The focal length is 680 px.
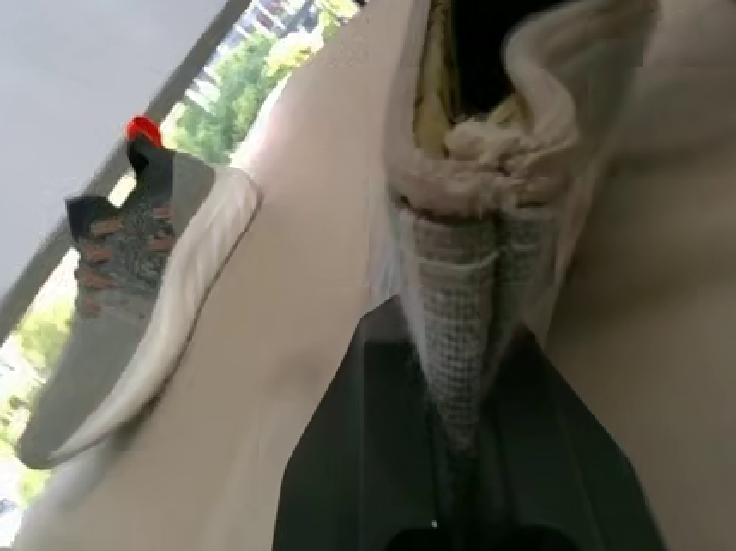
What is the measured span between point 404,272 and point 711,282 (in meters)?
0.113

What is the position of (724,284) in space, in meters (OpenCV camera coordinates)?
(0.079, 0.002, 0.148)

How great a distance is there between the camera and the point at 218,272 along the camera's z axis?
0.473 meters

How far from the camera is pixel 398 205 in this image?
0.063m

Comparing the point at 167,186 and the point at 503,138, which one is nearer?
the point at 503,138

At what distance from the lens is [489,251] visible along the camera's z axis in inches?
2.42

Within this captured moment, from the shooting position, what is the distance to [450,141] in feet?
0.210

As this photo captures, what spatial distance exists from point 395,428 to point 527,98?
36mm

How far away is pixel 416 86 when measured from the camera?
0.074 meters

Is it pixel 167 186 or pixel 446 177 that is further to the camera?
pixel 167 186

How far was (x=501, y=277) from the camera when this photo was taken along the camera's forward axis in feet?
0.208

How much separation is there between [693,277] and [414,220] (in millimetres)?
118

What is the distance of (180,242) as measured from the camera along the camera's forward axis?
0.455 metres

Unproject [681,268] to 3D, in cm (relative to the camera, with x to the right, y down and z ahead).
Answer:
(7.4, -0.2, 15.9)

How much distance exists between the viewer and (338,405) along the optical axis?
2.72 inches

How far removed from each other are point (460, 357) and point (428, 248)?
0.039 feet

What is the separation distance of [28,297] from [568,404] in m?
0.706

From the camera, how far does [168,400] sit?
0.402 m

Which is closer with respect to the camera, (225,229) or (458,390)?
(458,390)

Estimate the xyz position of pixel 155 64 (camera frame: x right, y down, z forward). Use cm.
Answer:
(-23.7, -23.5, 74.3)
